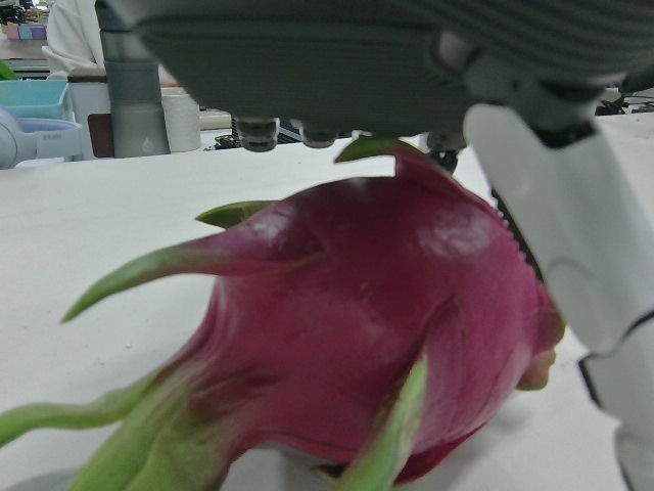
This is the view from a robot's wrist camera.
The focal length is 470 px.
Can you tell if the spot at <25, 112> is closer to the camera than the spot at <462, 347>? No.
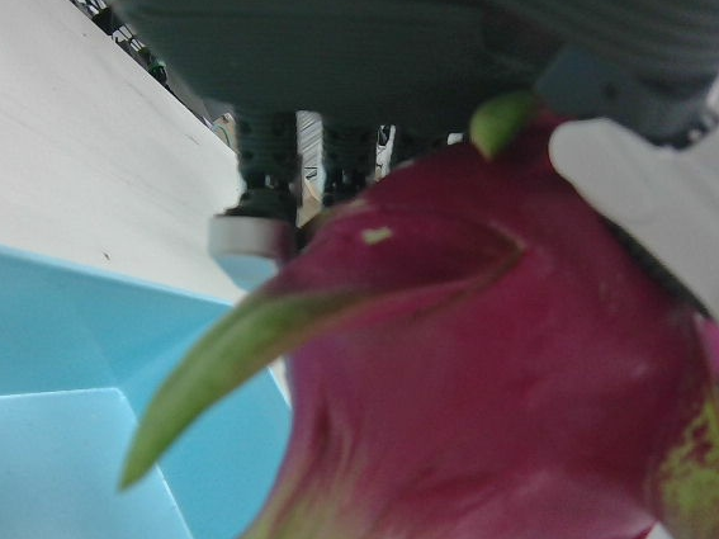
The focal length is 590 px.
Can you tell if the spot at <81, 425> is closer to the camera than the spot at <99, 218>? Yes.
